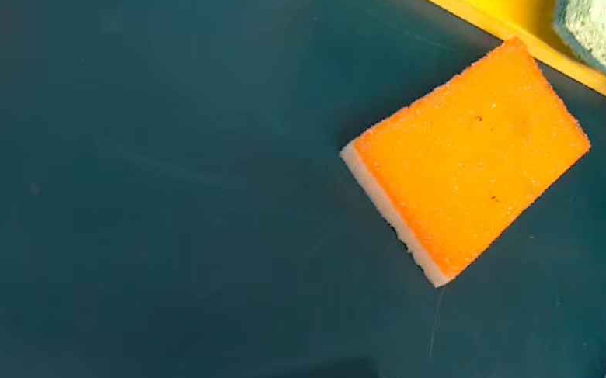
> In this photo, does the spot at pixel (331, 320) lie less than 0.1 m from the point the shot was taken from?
Nope
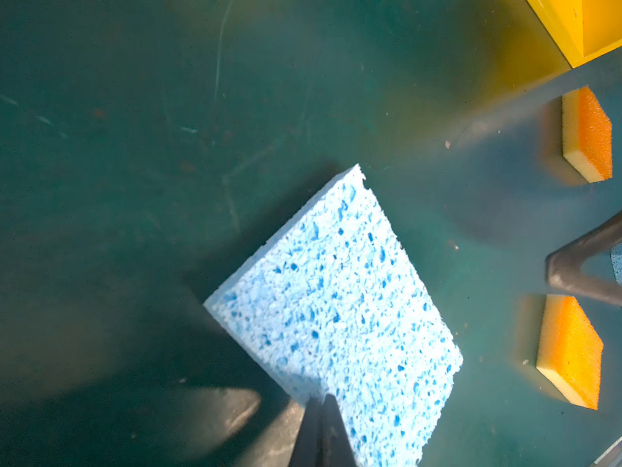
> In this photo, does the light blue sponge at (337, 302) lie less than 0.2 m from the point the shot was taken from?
Yep
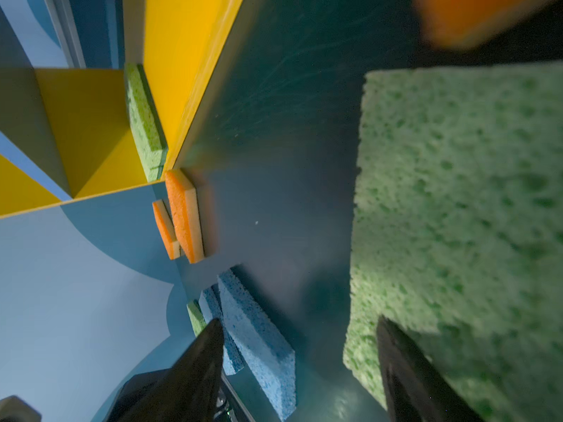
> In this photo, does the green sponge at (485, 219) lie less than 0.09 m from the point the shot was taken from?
Yep
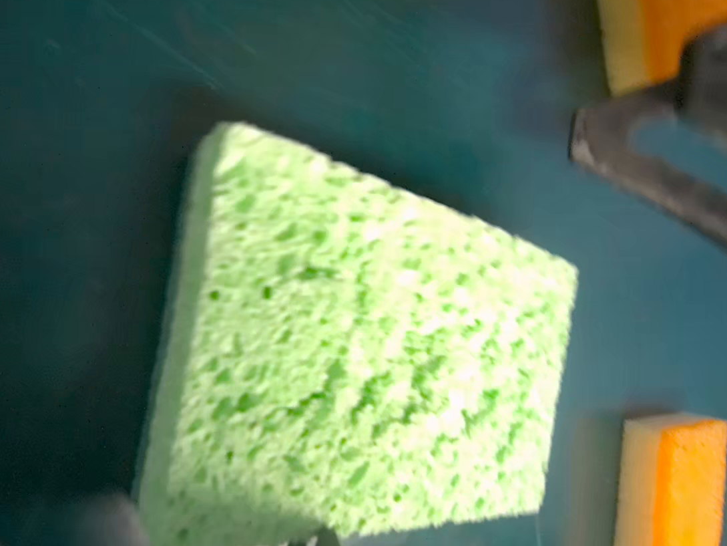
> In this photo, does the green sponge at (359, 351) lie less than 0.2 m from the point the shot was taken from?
Yep
